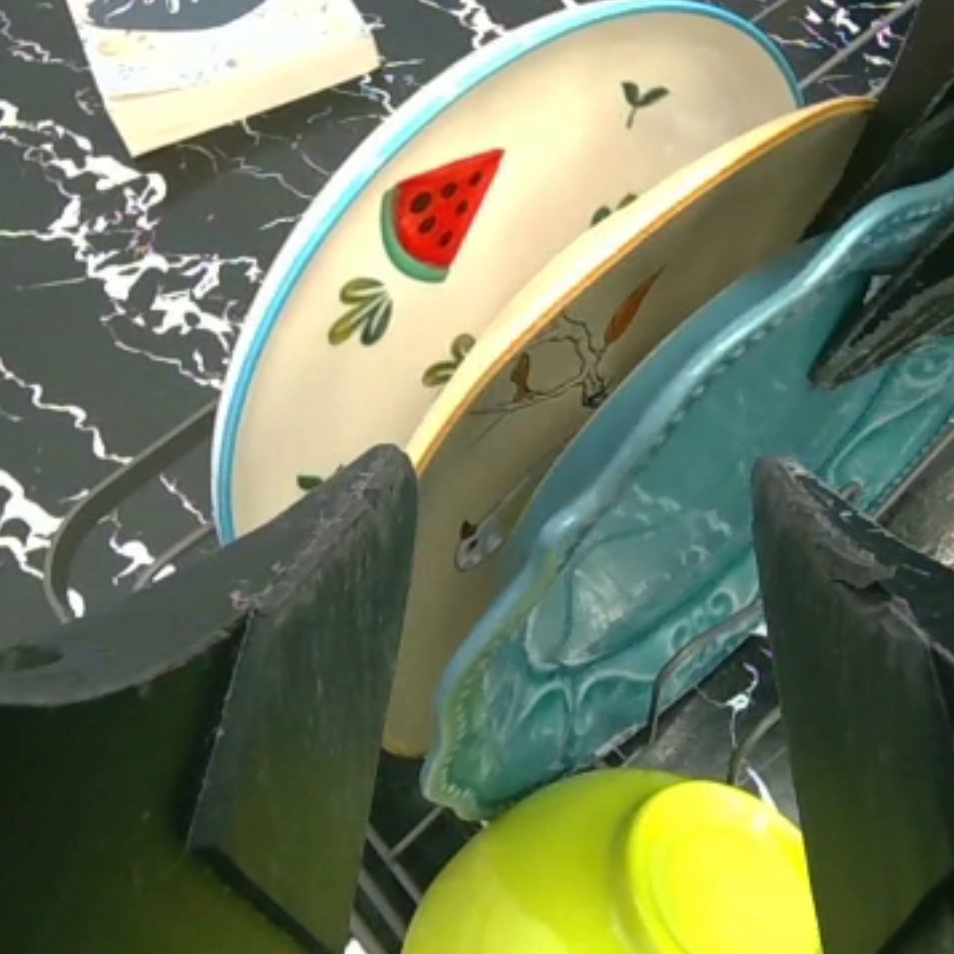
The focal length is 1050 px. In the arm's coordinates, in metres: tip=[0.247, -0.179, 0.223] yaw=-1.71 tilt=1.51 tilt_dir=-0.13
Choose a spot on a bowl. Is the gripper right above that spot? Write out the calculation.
Bowl: at (623, 901)
Spot straight below the gripper: (621, 826)
Error right in the picture ≈ 0.003 m
Error up in the picture ≈ -0.039 m
Picture right, in the arm's axes = (cos(yaw), sin(yaw)) = (cos(-1.71), sin(-1.71)) = (-0.139, -0.990)
Picture up, in the arm's axes = (-sin(yaw), cos(yaw)) = (0.990, -0.139)
Move = error right × picture right + error up × picture up = 0.003 × (-0.139, -0.990) + (-0.039) × (0.990, -0.139) = (-0.039, 0.002) m
Target = tip + move = (0.247, -0.179) + (-0.039, 0.002) = (0.208, -0.177) m
Length of the move = √((-0.039)² + 0.002²) = 0.039 m
Lined up (within 0.02 m)? 0.039 ≥ 0.02, so no
